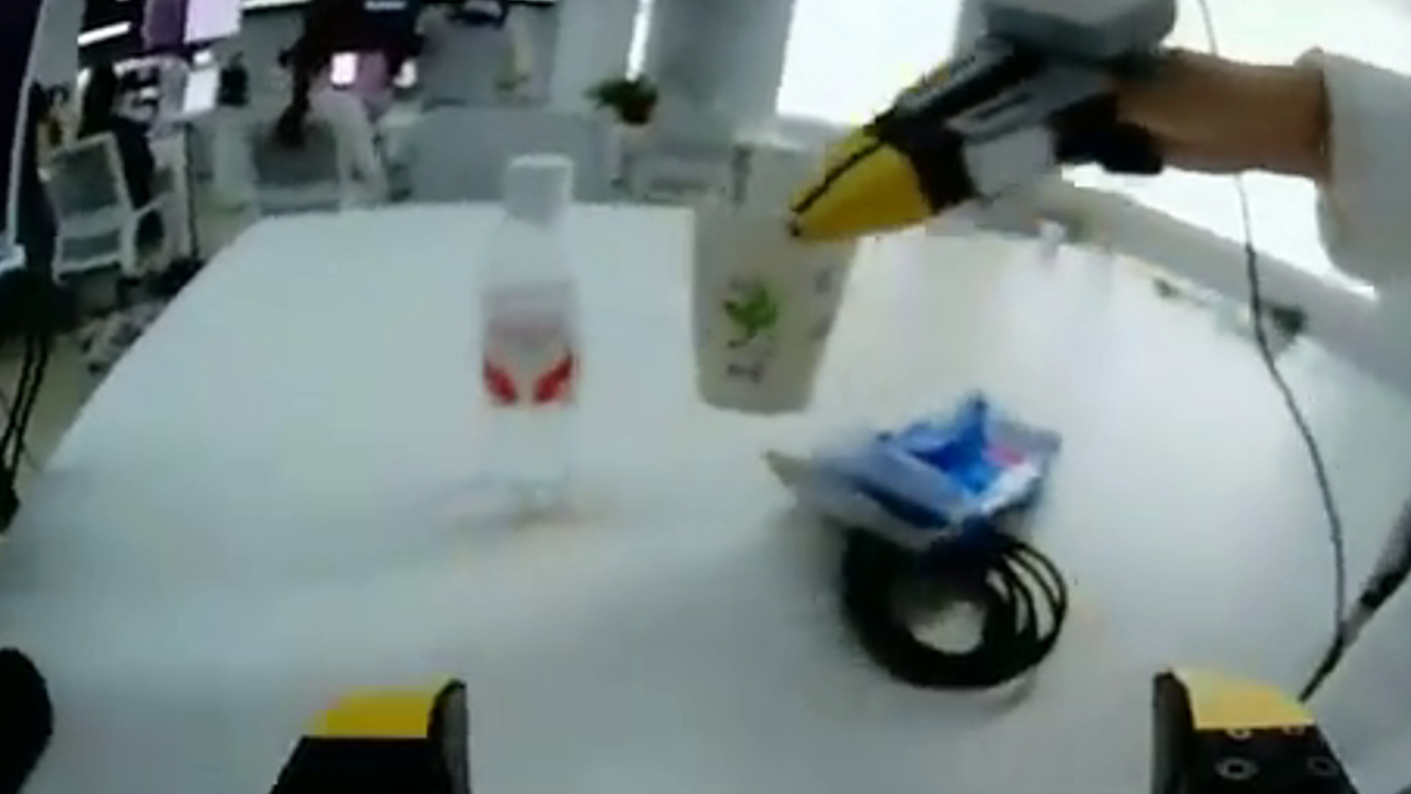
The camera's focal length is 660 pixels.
> If the bottle at x=527, y=269 stays put and the paper cup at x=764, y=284 is nudged sideways toward it, is the paper cup nudged right or left?
Options: right | left
left
> Which way could the bottle at x=527, y=269 slide in the image and risk hitting the paper cup, right or left?
Options: right | left
right
